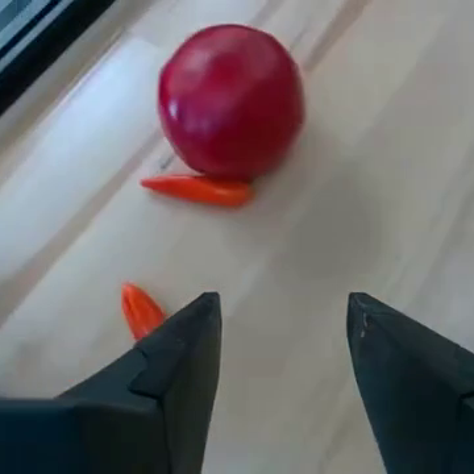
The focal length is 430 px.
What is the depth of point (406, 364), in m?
0.07
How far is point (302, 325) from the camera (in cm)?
18.9
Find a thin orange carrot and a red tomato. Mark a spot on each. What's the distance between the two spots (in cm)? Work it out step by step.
Thin orange carrot: pixel (198, 191), depth ~ 20.8 cm
Red tomato: pixel (231, 98), depth ~ 17.1 cm
Offset in the image plane ~ 3.8 cm
Depth offset = 20.8 - 17.1 = 3.7 cm
Total distance = sqrt(offset in the image plane**2 + depth offset**2) = sqrt(3.8**2 + 3.7**2) = 5.3 cm
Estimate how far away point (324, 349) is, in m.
0.18
